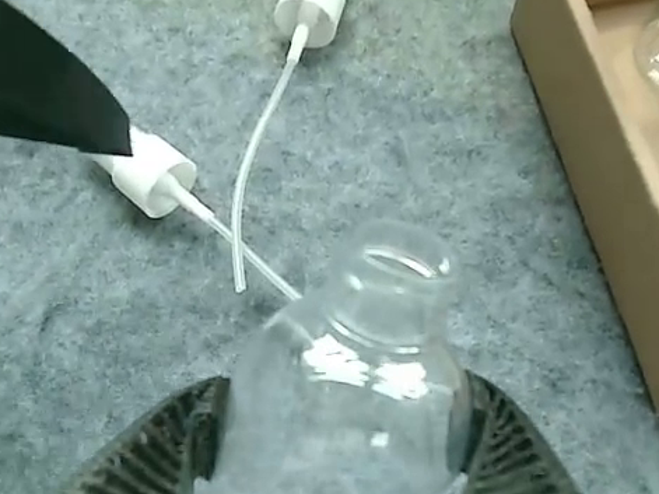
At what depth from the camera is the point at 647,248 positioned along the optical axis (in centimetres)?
18.6

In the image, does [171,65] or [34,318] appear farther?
[171,65]

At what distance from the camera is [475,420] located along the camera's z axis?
0.381 feet

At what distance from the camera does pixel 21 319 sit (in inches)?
7.95

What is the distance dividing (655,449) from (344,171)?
13.2 centimetres

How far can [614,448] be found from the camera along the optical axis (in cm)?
19.3

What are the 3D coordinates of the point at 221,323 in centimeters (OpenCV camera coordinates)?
(-3.5, 2.5, 20.3)

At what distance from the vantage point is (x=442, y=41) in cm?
24.4

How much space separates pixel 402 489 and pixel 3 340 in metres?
0.142

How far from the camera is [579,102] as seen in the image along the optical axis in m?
0.206

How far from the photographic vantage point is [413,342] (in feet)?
0.397

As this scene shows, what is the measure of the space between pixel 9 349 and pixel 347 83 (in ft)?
0.487

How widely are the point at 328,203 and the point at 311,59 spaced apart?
0.194ft

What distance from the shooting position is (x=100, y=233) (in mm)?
213

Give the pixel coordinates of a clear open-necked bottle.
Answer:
[356, 358]

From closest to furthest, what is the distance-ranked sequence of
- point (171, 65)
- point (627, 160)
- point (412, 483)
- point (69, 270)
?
1. point (412, 483)
2. point (627, 160)
3. point (69, 270)
4. point (171, 65)

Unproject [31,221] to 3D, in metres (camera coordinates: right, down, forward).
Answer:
(-0.102, -0.009, 0.214)

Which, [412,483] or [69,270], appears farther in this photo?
[69,270]
